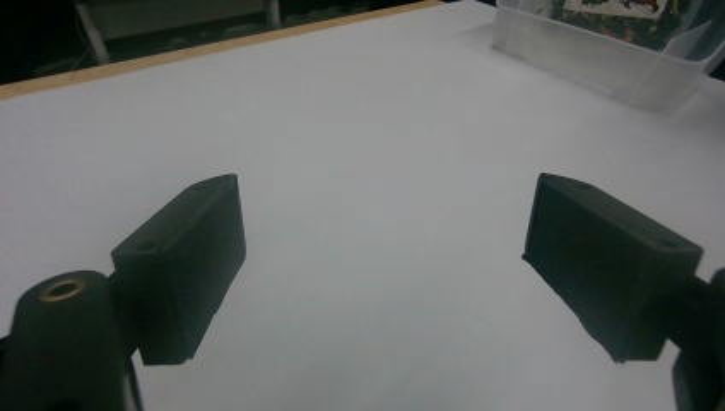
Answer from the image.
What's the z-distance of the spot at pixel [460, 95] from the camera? 37.8 cm
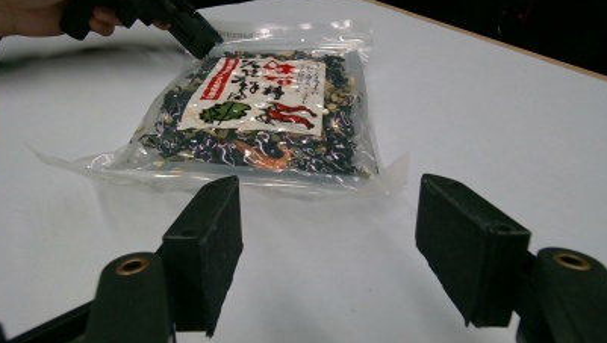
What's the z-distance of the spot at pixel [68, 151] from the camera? 22.4 cm
